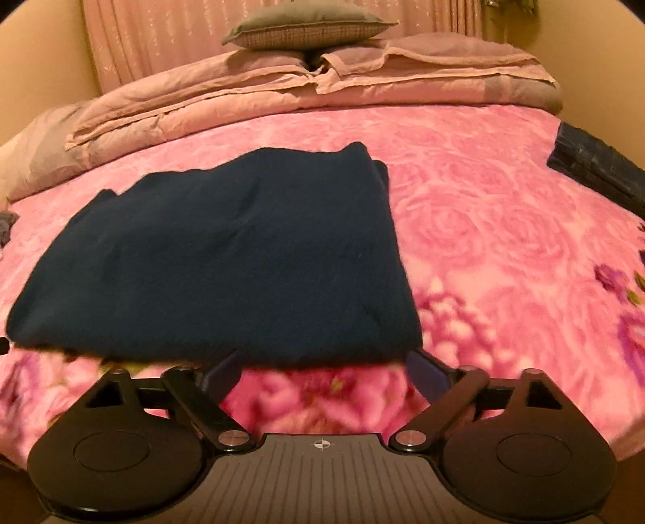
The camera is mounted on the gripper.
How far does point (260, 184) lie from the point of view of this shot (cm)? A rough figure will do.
29 cm
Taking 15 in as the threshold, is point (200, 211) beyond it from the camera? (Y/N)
N
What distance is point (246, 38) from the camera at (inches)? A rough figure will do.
21 in
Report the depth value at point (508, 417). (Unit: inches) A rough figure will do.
2 in
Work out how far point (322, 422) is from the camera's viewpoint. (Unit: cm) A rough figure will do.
16 cm
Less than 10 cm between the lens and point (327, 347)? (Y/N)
N
